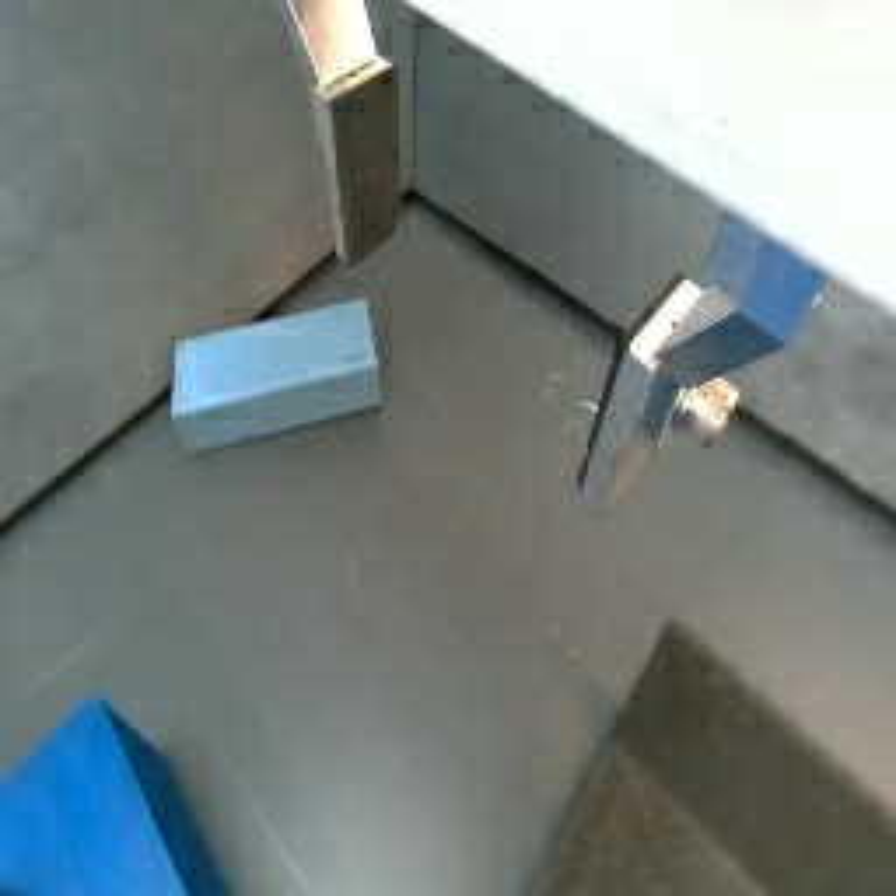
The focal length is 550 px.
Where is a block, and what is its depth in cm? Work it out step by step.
Location: (306, 369)
Endpoints: (172, 400), (373, 352)
Size in pixels = √((373 − 172)² + (400 − 352)²) = 207 px
True size ≈ 9.9 cm
Distance from the camera = focal length × true size / size in pixels = 550 × 9.9 / 207 = 26.3 cm
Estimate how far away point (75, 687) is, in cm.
22.4
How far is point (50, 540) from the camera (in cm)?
25.8
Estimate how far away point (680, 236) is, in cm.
28.9
